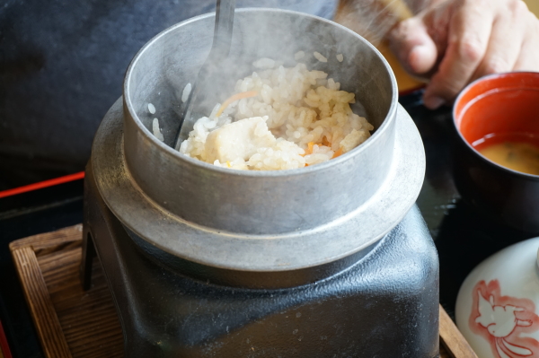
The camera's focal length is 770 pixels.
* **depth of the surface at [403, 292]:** 35 cm
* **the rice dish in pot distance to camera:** 40 cm
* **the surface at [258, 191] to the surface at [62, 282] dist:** 20 cm
